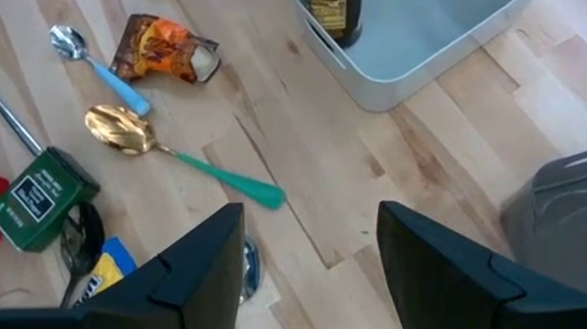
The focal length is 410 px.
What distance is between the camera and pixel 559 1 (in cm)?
39.1

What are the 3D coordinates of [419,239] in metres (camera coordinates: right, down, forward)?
(0.025, 0.015, 0.083)

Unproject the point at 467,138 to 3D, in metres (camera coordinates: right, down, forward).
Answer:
(0.152, -0.023, 0.366)

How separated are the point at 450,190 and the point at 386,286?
0.10 meters

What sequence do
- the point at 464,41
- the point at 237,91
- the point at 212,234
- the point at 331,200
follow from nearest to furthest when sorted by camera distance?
1. the point at 212,234
2. the point at 464,41
3. the point at 331,200
4. the point at 237,91

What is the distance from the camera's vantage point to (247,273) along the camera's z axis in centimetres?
34.5

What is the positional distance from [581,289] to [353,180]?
19.2 cm

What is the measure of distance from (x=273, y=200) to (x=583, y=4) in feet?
1.12

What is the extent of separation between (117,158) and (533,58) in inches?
15.80

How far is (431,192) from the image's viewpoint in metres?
0.36

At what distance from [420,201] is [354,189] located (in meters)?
0.06

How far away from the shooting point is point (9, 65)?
1.447ft

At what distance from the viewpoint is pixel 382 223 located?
103 mm

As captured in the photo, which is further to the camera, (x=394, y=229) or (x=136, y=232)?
(x=136, y=232)

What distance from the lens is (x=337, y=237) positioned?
1.167 feet

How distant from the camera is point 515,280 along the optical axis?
6.7 centimetres

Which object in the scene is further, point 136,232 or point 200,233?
point 136,232

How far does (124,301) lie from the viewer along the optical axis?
59 mm

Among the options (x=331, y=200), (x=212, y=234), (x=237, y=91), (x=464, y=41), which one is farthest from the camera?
(x=237, y=91)

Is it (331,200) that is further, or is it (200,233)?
(331,200)

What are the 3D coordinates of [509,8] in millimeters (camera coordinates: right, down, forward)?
(164, -120, 315)

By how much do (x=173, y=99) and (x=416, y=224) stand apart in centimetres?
35.9

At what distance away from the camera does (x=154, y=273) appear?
6.8 cm
